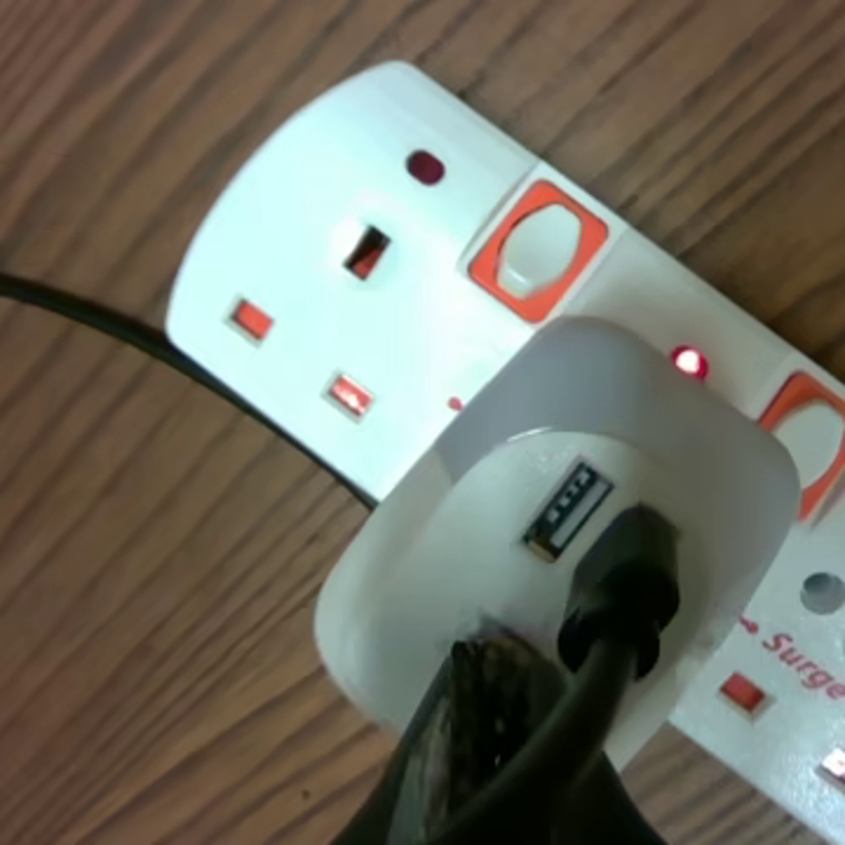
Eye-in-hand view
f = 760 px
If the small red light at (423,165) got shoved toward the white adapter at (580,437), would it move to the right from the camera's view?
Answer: yes
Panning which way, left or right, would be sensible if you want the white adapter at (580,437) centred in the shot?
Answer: right
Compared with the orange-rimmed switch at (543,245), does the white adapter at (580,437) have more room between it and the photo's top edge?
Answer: yes
